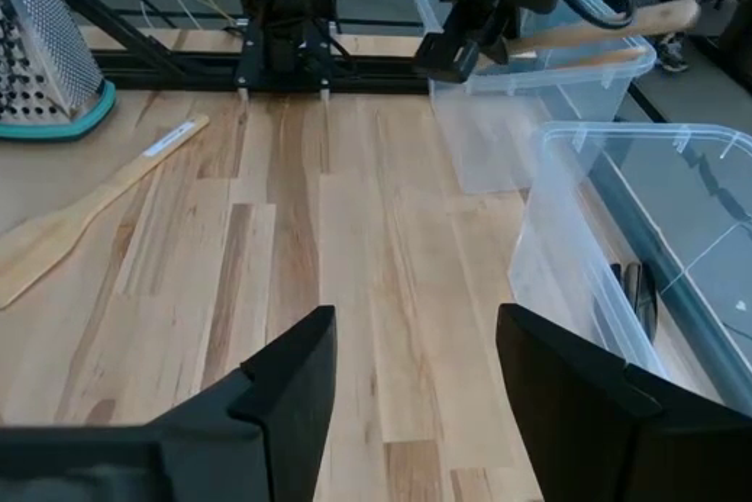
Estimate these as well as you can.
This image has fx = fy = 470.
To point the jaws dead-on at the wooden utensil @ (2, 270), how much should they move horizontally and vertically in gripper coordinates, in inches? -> 13.3in left, 4.2in down.
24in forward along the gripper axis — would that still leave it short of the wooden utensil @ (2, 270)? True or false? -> False.
